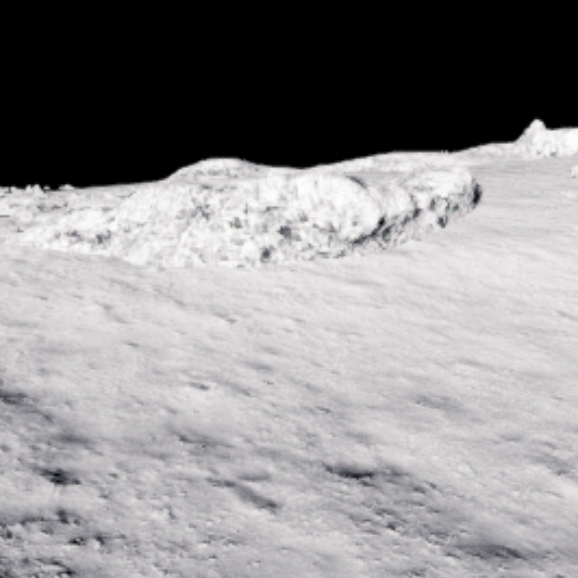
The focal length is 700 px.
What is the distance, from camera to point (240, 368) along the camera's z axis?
13.1 meters

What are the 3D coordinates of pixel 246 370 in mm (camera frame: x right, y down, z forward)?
(-719, 1460, 12960)

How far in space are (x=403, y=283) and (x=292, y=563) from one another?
1200 centimetres

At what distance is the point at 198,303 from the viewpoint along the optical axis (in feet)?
56.3

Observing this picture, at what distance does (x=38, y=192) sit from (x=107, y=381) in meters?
21.9

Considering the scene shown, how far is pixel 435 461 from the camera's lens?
9761 mm

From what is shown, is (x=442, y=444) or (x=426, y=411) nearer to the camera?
(x=442, y=444)

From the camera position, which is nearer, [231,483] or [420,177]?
[231,483]

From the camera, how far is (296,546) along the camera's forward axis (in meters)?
7.59

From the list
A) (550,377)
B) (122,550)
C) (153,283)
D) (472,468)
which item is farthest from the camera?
(153,283)

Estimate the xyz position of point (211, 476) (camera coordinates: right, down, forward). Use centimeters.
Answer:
(-92, 234, 904)

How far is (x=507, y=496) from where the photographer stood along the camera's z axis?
8942mm

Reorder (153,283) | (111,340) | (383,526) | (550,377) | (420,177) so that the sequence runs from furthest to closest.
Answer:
(420,177) → (153,283) → (111,340) → (550,377) → (383,526)

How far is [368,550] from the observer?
7572 mm

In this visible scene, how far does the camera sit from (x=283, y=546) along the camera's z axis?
24.9 feet

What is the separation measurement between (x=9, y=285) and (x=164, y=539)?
1268 cm

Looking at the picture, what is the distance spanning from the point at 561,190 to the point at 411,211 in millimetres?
8824

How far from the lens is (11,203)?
27.7 metres

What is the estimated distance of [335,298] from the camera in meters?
17.5

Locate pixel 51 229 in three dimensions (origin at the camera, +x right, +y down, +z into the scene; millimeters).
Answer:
(-7387, -1942, 22648)

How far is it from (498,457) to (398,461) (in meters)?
1.51

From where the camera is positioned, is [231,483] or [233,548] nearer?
[233,548]

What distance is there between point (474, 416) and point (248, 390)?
3.80 m
